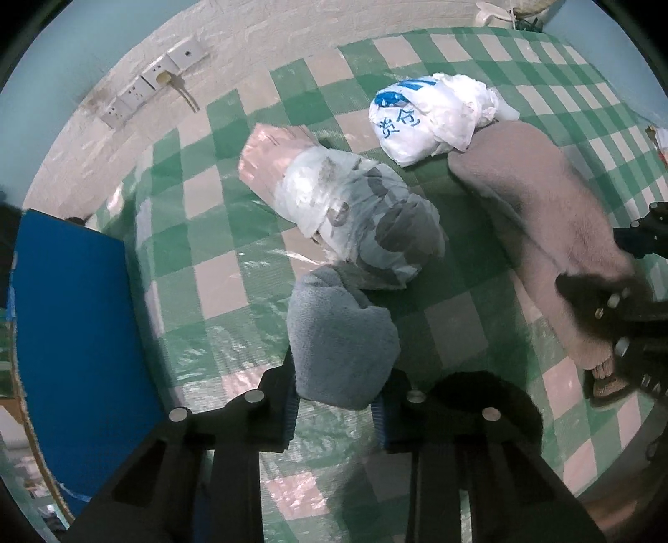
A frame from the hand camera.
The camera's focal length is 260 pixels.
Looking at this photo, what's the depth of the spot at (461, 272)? 13.2 cm
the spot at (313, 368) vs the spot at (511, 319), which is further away The spot at (511, 319)
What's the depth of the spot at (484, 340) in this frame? 12.4 cm
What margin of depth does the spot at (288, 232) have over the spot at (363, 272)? 3.6 cm
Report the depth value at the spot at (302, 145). 11.1 cm
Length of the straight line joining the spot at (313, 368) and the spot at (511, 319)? 11.9 cm
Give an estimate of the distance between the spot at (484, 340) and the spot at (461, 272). 4.1 cm
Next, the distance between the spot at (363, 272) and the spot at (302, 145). 6.8 cm
